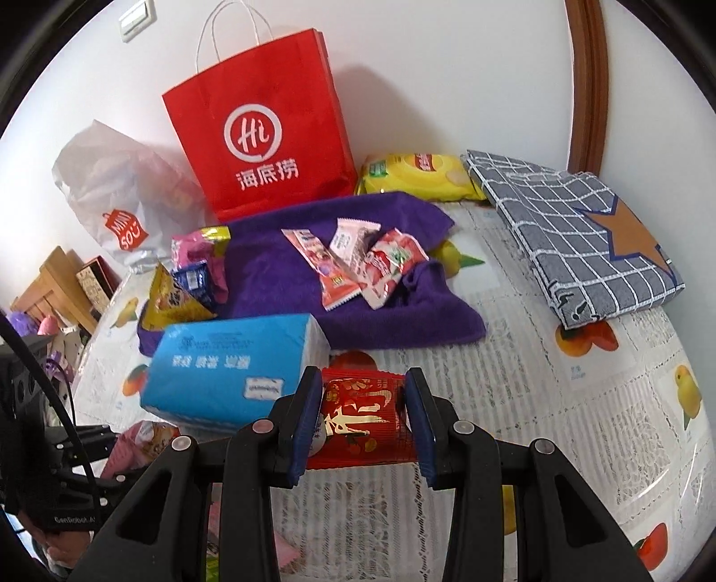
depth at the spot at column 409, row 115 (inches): 14.9
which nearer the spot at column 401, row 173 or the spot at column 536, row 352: spot at column 536, row 352
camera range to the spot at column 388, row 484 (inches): 6.3
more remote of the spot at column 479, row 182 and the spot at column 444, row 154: spot at column 444, row 154
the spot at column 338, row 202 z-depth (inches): 13.7
